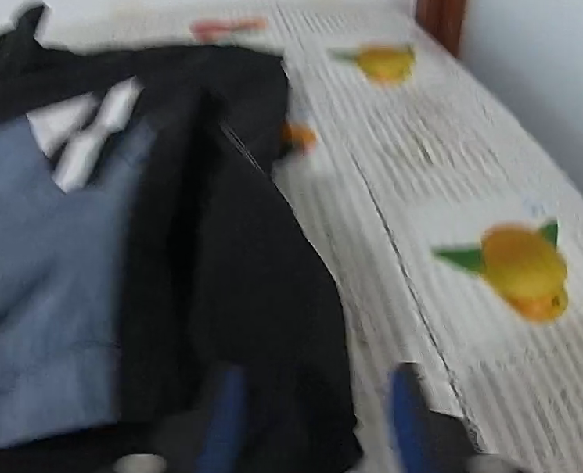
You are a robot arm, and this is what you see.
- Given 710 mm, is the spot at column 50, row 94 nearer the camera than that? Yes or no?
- yes
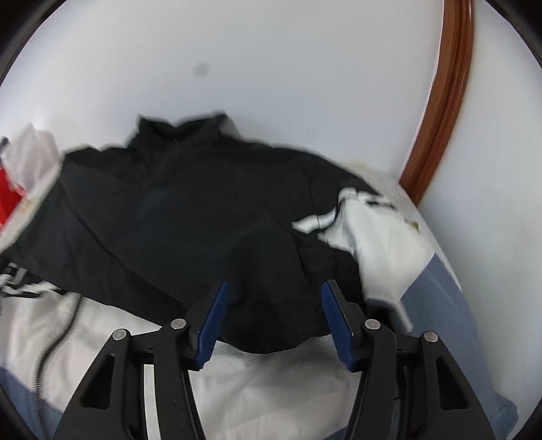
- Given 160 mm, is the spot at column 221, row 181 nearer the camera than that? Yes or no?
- no
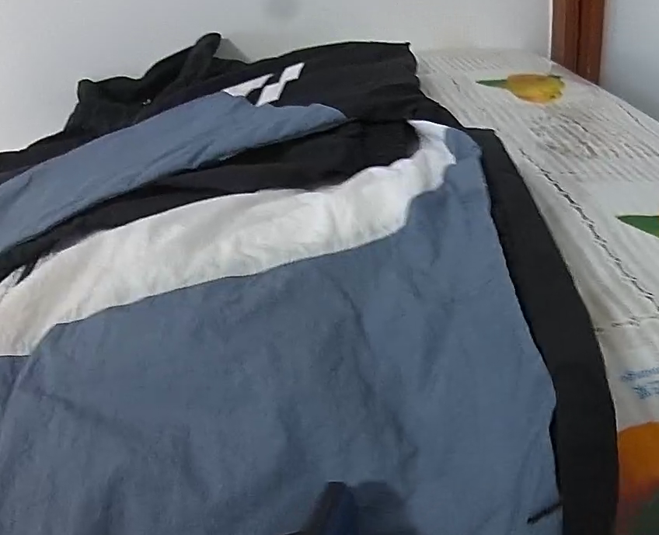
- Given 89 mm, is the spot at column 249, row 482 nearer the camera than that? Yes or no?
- no
